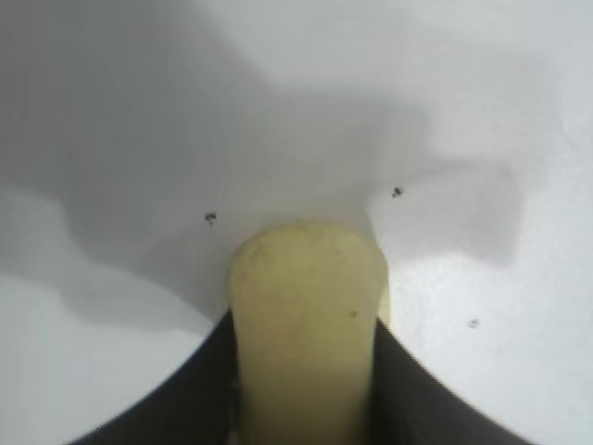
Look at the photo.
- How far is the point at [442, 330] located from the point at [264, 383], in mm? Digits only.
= 66
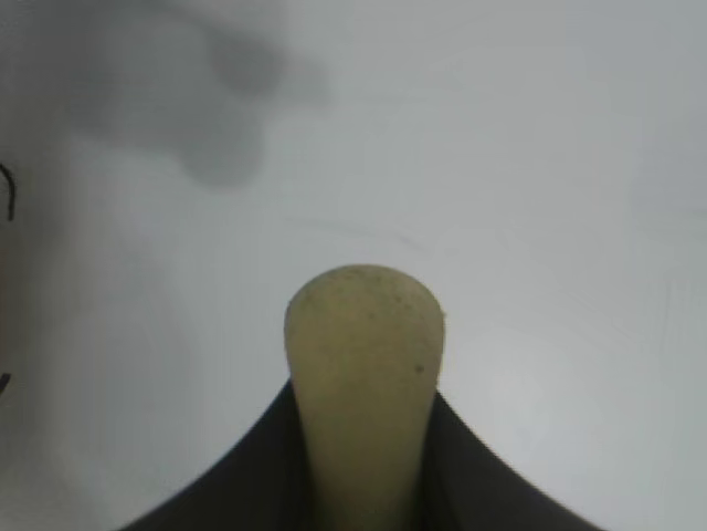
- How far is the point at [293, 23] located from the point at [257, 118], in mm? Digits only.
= 55
